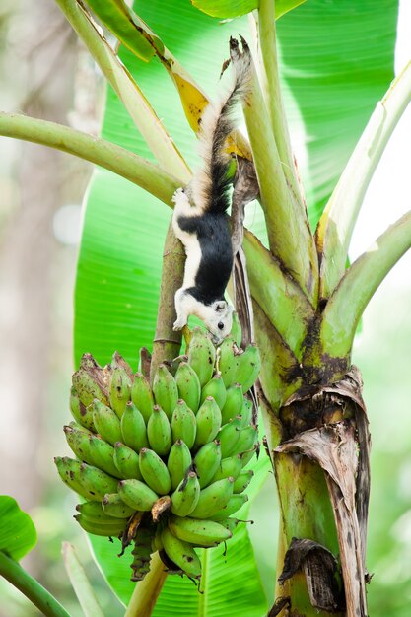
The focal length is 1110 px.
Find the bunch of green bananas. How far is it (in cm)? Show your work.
Pixel: (164, 450)
Endpoints: (132, 579), (203, 332)
Apparent size = √((203 - 132)² + (579 - 332)²) = 257 px
Physical size ≈ 34.4 cm
Distance = focal length · physical size / apparent size = 1110 · 34.4 / 257 = 148.6 cm
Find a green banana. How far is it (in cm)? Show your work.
Pixel: (198, 531)
Endpoints: (168, 524), (231, 536)
Apparent size = √((231 - 168)² + (536 - 524)²) = 64 px
Physical size ≈ 8.4 cm
Distance = focal length · physical size / apparent size = 1110 · 8.4 / 64 = 145.7 cm
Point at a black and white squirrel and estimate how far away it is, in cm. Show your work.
Pixel: (211, 213)
Endpoints: (214, 337), (232, 38)
Apparent size = √((232 - 214)² + (337 - 38)²) = 300 px
Physical size ≈ 42.0 cm
Distance = focal length · physical size / apparent size = 1110 · 42.0 / 300 = 155.4 cm
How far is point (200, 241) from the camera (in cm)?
151.8
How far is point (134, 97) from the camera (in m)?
1.753
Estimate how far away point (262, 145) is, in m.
1.678
